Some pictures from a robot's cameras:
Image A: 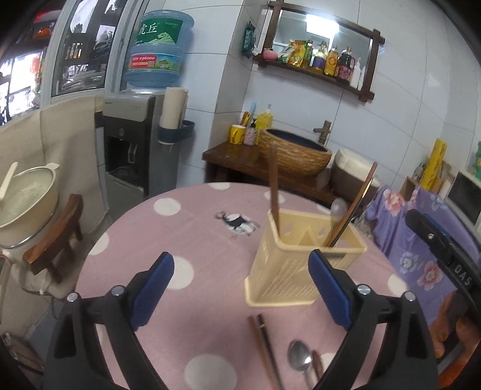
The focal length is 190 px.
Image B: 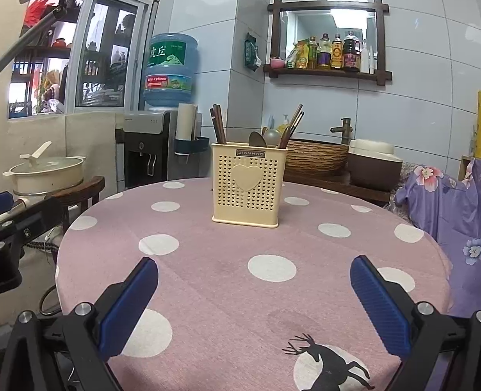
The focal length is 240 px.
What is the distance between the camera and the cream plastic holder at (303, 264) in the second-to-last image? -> 209 mm.
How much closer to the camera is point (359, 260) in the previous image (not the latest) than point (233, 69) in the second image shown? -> 704 mm.
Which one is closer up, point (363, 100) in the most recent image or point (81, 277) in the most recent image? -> Point (81, 277) in the most recent image.
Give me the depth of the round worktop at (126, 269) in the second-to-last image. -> 266 mm.
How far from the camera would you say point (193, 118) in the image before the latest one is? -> 830 mm.
